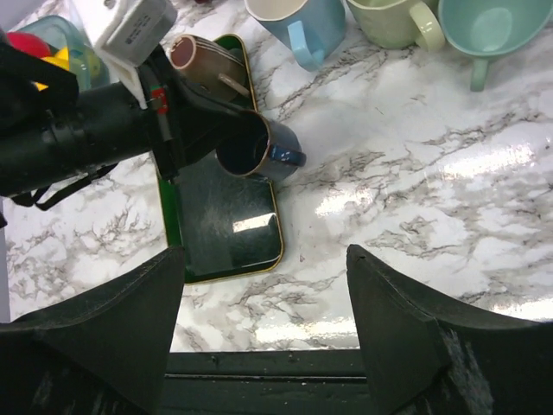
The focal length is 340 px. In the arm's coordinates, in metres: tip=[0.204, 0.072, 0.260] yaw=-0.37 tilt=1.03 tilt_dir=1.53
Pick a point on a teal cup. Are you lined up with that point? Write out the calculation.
Teal cup: pixel (488, 26)
Where the gripper would land if lowered vertically: (381, 241)
Error right in the image ~ 0.112 m
Error up in the image ~ 0.212 m
Image right, in the arm's axes = (cos(yaw), sin(yaw)) = (cos(-0.37), sin(-0.37)) = (0.932, -0.362)
Image up, in the arm's axes = (-sin(yaw), cos(yaw)) = (0.362, 0.932)
Move = error right * image right + error up * image up = 0.112 * (0.932, -0.362) + 0.212 * (0.362, 0.932) = (0.181, 0.157) m
Target = tip + move = (0.204, 0.072) + (0.181, 0.157) = (0.385, 0.229) m
Length of the move = sqrt(0.181**2 + 0.157**2) = 0.240 m
Lined up (within 0.02 m)? 0.240 >= 0.02, so no
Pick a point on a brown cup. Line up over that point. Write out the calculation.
Brown cup: pixel (194, 54)
Where the gripper would land if lowered vertically: (381, 241)
Error right in the image ~ -0.180 m
Error up in the image ~ 0.215 m
Image right, in the arm's axes = (cos(yaw), sin(yaw)) = (cos(-0.37), sin(-0.37)) = (0.932, -0.362)
Image up, in the arm's axes = (-sin(yaw), cos(yaw)) = (0.362, 0.932)
Move = error right * image right + error up * image up = -0.180 * (0.932, -0.362) + 0.215 * (0.362, 0.932) = (-0.090, 0.266) m
Target = tip + move = (0.204, 0.072) + (-0.090, 0.266) = (0.114, 0.338) m
Length of the move = sqrt((-0.090)**2 + 0.266**2) = 0.281 m
Lined up before moving (within 0.02 m)? 0.281 >= 0.02, so no
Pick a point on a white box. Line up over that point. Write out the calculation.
White box: pixel (130, 26)
Where the gripper would land if lowered vertically: (381, 241)
Error right in the image ~ -0.076 m
Error up in the image ~ 0.122 m
Image right, in the arm's axes = (cos(yaw), sin(yaw)) = (cos(-0.37), sin(-0.37)) = (0.932, -0.362)
Image up, in the arm's axes = (-sin(yaw), cos(yaw)) = (0.362, 0.932)
Move = error right * image right + error up * image up = -0.076 * (0.932, -0.362) + 0.122 * (0.362, 0.932) = (-0.027, 0.141) m
Target = tip + move = (0.204, 0.072) + (-0.027, 0.141) = (0.177, 0.213) m
Length of the move = sqrt((-0.027)**2 + 0.141**2) = 0.144 m
Lined up before moving (within 0.02 m)? 0.144 >= 0.02, so no
